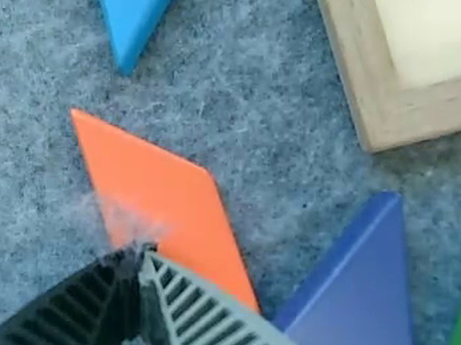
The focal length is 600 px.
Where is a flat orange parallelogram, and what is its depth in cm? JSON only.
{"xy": [164, 195], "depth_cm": 12.8}
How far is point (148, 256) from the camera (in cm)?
11.9
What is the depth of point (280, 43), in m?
0.136
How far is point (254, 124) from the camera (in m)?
0.135
